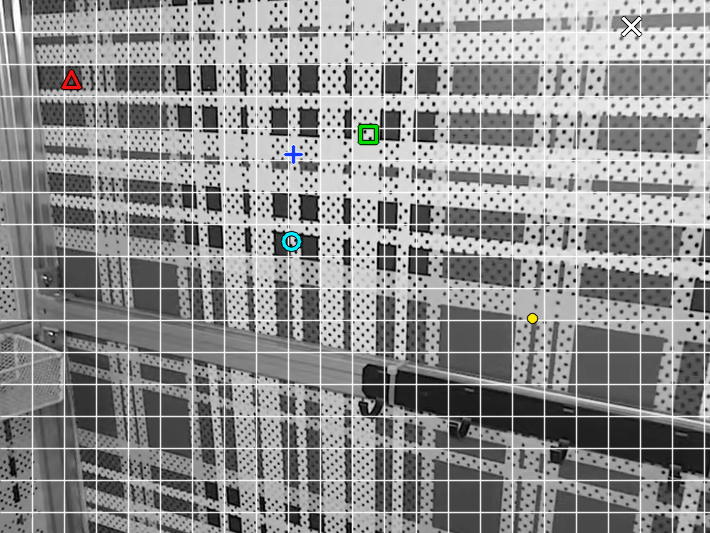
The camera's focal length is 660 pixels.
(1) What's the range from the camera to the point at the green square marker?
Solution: Somewhere near 23.0 inches.
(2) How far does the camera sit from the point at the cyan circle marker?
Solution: The depth is 25.1 inches.
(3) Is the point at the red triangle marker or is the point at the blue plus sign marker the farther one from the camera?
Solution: My answer is the point at the red triangle marker.
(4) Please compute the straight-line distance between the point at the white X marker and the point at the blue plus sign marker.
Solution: ~11.4 inches
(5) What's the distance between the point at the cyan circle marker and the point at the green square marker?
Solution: Around 4.8 inches, point to point.
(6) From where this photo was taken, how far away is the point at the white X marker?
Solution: 18.8 inches or so.
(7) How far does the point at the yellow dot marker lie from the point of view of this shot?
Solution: Approximately 21.1 inches.
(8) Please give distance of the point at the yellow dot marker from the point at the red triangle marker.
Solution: About 21.0 inches apart.
